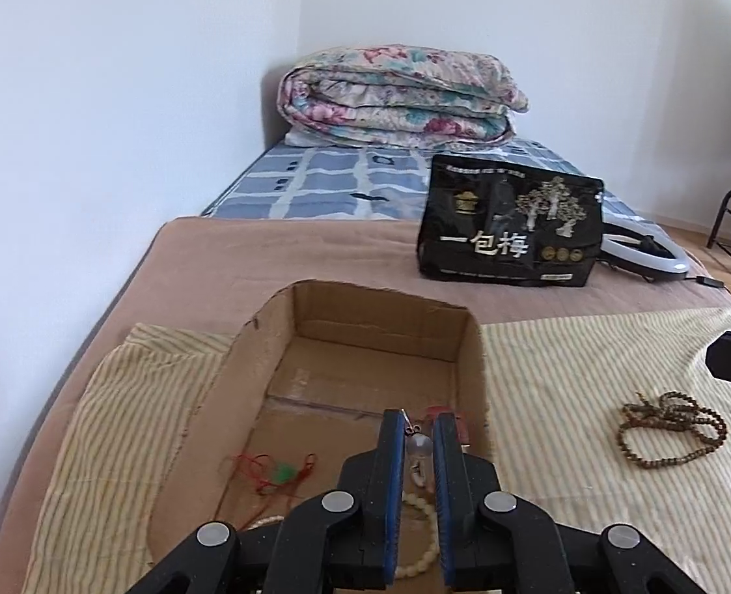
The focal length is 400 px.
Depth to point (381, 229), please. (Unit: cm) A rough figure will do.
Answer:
60 cm from the camera.
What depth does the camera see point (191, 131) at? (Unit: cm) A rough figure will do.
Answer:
64 cm or so.
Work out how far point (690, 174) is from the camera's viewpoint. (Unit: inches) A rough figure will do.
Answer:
That's 61 in.
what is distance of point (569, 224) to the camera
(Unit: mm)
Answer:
I'd say 459 mm.
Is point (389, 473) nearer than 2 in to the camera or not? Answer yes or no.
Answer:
No
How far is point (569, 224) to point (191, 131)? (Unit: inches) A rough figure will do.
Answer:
Just about 25 in.
